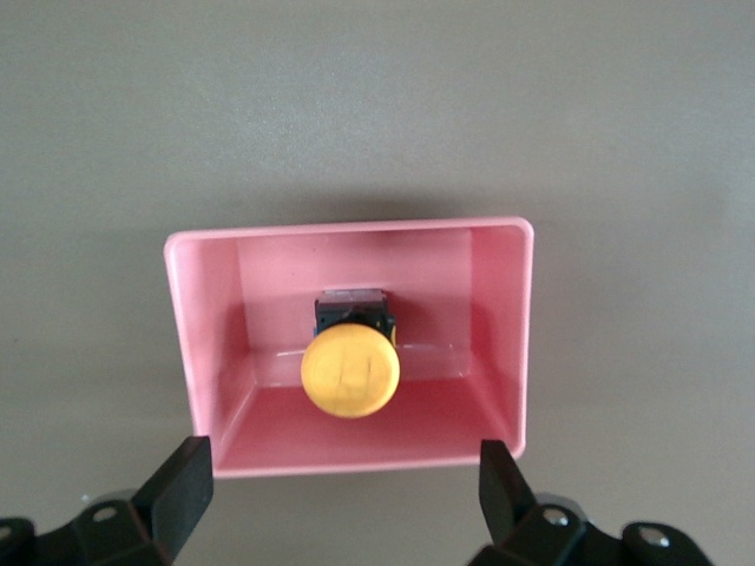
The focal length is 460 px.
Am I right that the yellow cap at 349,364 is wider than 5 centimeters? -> no
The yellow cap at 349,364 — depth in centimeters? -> 18.0 centimeters
